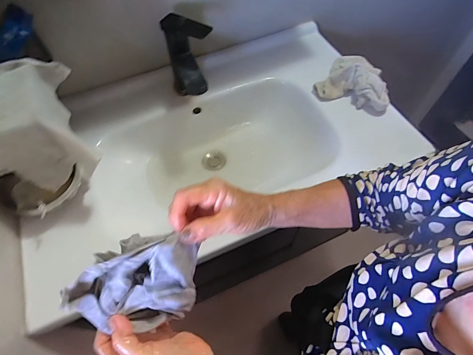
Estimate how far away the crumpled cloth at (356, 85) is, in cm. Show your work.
Endpoints: (313, 89), (387, 89)
Actual span ≈ 17.1 cm
Span in the image = 387 - 313 = 74 px
Focal length ≈ 290 px
Depth = focal length * actual span / span in the image = 290 * 17.1 / 74 = 67.0 cm
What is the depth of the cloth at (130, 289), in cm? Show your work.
Endpoints: (60, 291), (196, 291)
Actual span ≈ 14.1 cm
Span in the image = 196 - 60 = 136 px
Depth = focal length * actual span / span in the image = 290 * 14.1 / 136 = 30.1 cm
